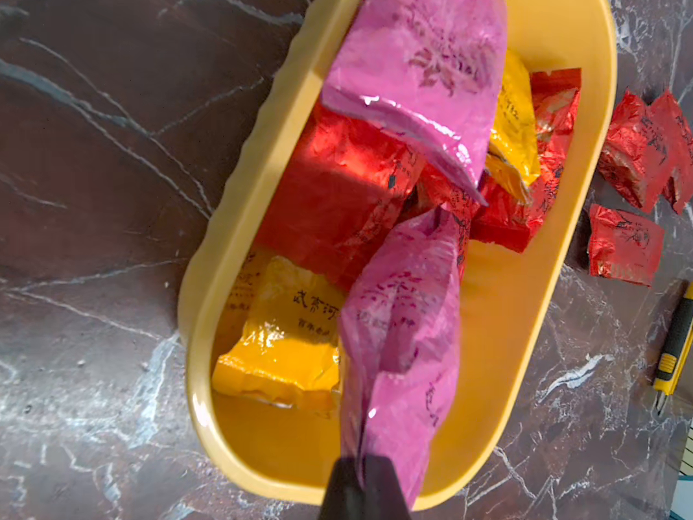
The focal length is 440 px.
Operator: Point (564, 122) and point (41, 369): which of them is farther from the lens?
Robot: point (564, 122)
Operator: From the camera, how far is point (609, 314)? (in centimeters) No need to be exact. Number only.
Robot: 41
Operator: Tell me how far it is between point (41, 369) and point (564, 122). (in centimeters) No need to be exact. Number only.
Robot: 25
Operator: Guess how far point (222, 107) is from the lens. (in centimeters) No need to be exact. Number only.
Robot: 18
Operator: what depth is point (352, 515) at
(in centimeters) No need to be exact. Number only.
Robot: 8
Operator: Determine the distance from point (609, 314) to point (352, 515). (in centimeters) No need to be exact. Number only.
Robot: 41
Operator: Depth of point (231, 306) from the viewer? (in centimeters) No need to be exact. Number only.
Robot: 16
